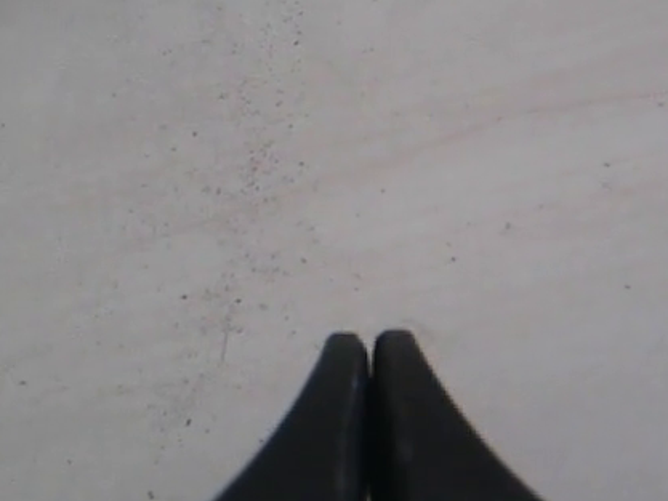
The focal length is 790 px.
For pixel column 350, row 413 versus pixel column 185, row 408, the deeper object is pixel column 185, row 408.
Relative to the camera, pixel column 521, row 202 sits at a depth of 18.9 cm.
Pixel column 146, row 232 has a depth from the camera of 21.0 cm.
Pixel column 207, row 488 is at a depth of 19.1 cm.
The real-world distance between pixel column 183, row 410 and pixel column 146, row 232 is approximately 4.7 cm.
